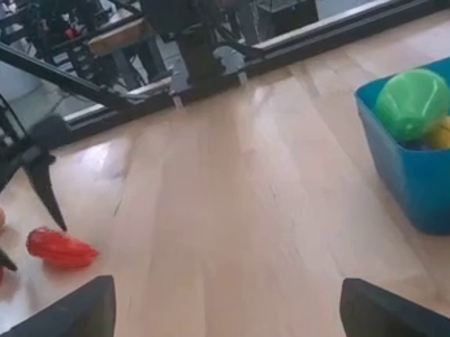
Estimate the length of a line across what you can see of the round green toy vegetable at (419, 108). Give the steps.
Physical size ≈ 4.7 cm
Edge pixels: (390, 79), (436, 125)
Apparent size = sqrt((436 - 390)^2 + (125 - 79)^2) = 65 px
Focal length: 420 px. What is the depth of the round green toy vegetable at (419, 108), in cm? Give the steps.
Depth = focal length * physical size / apparent size = 420 * 4.7 / 65 = 30.4 cm
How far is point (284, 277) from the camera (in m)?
0.297
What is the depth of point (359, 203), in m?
0.328
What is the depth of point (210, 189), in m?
0.429
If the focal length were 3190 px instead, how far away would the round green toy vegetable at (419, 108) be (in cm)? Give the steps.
Depth = focal length * physical size / apparent size = 3190 * 4.7 / 65 = 230.7 cm
